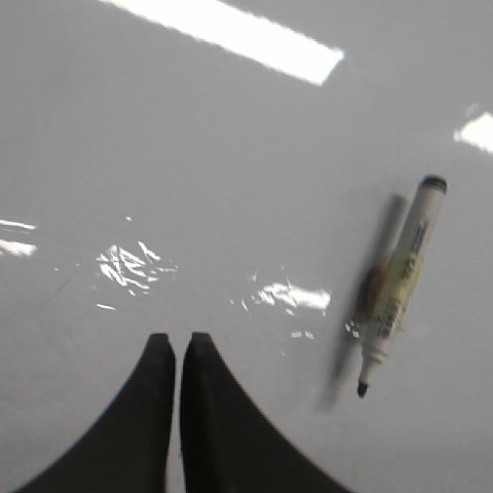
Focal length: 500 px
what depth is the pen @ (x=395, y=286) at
0.276 m
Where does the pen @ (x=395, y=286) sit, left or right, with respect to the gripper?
right
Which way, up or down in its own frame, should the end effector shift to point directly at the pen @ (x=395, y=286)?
down
